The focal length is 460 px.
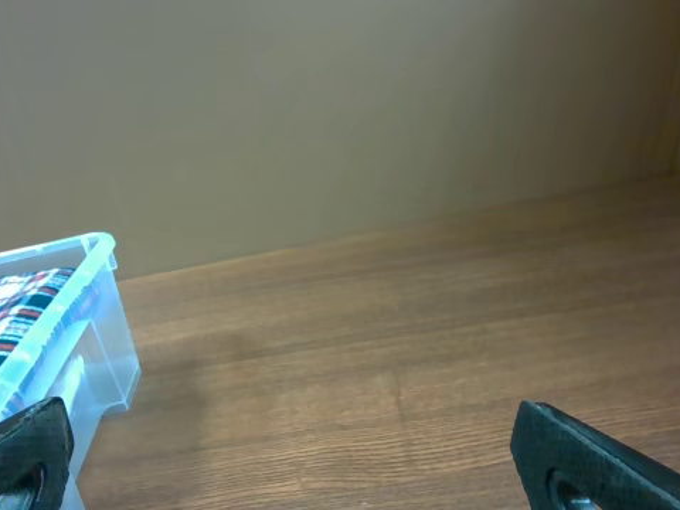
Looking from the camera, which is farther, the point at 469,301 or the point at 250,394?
the point at 469,301

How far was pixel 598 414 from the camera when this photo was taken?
318 mm

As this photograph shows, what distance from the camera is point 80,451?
32.9cm

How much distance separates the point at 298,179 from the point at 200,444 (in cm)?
35.9

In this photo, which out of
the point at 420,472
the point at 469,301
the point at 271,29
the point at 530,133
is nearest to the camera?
the point at 420,472

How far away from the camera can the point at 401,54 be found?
0.548 m

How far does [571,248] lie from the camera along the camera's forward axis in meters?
0.518

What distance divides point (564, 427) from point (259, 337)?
1.274 ft

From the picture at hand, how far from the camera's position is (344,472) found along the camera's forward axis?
301mm

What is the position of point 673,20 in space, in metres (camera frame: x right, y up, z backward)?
(0.396, 0.279, -0.576)

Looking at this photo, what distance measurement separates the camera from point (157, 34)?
497 mm

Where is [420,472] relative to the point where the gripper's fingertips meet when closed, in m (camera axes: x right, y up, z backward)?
(0.058, -0.103, -0.199)

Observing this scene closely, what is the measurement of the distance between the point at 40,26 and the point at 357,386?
0.505m

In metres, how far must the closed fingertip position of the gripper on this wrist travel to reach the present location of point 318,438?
0.254

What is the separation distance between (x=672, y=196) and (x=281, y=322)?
51.1cm

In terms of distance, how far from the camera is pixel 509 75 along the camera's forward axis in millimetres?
578

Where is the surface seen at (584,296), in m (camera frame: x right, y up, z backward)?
(0.222, -0.038, -0.437)

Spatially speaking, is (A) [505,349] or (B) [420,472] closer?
(B) [420,472]

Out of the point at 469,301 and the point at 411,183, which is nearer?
the point at 469,301

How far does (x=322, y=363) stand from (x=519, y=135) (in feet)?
1.348

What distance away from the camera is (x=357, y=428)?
13.09 inches

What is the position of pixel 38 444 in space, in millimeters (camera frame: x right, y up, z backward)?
(-54, -34, -78)

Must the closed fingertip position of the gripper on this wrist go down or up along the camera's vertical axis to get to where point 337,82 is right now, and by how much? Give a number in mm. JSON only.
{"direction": "up", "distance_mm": 241}

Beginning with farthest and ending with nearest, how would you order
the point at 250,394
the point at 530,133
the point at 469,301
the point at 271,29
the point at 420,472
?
the point at 530,133, the point at 271,29, the point at 469,301, the point at 250,394, the point at 420,472

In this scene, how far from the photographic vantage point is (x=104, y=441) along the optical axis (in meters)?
0.350

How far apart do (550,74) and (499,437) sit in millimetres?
465

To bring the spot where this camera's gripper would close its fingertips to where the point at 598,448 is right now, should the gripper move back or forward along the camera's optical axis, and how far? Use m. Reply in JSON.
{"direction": "back", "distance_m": 0.019}
